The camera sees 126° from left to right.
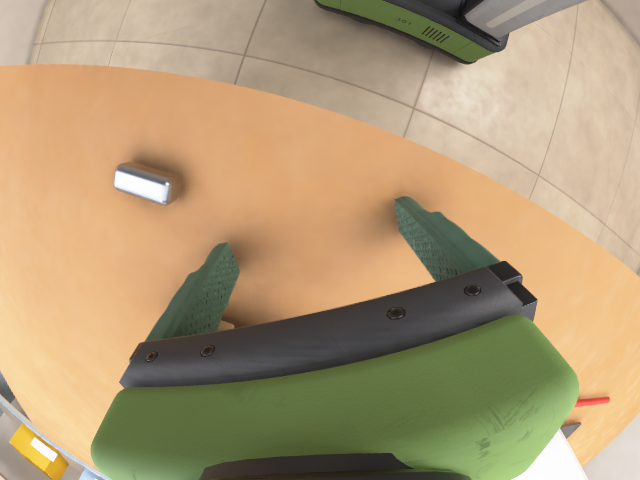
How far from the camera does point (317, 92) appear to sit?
2.834 feet

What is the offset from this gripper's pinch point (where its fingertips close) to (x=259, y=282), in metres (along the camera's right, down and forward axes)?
(-0.039, 0.032, 0.017)

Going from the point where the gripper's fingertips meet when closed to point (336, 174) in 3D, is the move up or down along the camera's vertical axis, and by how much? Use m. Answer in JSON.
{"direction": "up", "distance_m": 0.038}

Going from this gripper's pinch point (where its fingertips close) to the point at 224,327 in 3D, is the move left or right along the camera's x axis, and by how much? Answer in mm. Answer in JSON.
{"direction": "left", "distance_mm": 59}

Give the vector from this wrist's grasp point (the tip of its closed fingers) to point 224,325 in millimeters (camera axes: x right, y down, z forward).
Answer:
(-60, 59, -5)

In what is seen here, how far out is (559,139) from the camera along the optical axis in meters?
0.860

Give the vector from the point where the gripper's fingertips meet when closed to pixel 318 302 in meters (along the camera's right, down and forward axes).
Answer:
(0.003, 0.047, 0.022)

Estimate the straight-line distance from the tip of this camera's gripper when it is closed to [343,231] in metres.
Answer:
0.020

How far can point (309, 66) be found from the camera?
0.832 m

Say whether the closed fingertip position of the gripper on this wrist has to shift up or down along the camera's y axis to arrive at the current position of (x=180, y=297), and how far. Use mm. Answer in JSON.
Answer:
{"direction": "down", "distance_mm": 29}

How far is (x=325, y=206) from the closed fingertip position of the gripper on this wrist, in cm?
2.1

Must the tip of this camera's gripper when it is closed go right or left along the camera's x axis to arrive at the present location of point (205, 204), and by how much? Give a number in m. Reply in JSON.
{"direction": "left", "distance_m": 0.073}

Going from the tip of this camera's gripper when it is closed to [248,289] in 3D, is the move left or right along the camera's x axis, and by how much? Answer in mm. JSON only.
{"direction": "left", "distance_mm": 48}

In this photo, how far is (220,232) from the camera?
0.190 metres

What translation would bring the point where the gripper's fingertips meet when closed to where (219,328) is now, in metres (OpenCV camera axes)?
(-0.062, 0.060, -0.010)

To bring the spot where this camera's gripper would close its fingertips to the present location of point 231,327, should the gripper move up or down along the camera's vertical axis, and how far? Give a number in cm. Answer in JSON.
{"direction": "down", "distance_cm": 6.0}

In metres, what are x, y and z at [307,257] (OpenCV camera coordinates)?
(-0.008, 0.012, 0.195)
